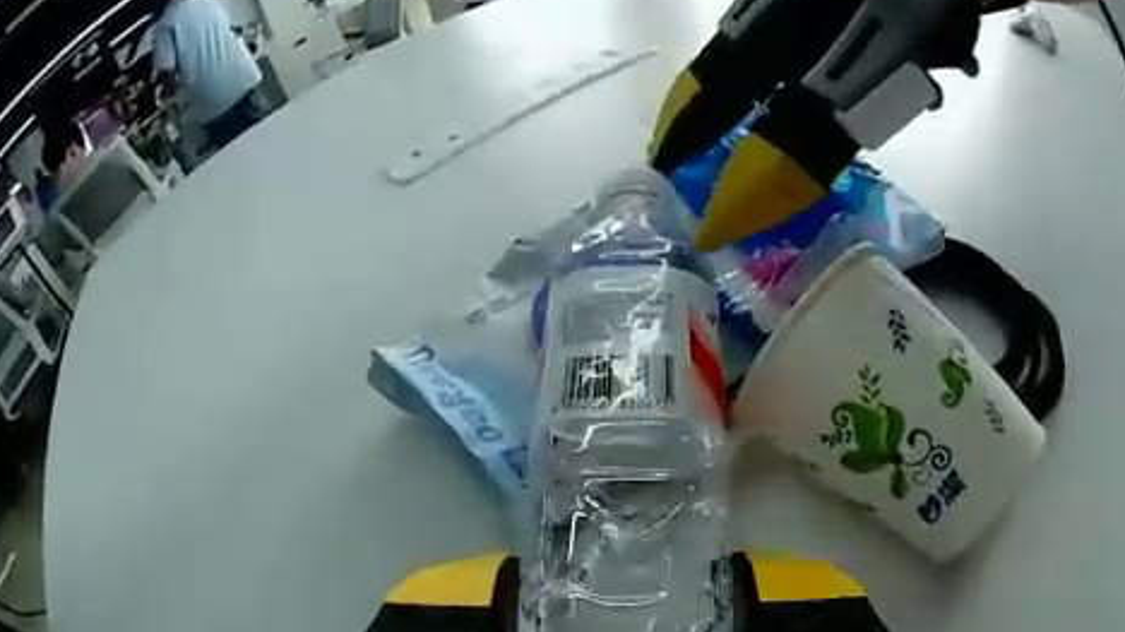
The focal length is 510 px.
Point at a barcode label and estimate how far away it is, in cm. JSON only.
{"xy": [616, 383], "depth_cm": 12.4}
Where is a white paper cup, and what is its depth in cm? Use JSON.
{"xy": [866, 388], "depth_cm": 12.0}
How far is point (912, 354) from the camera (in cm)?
11.6
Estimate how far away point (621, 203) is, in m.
0.170
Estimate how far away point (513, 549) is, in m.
0.164
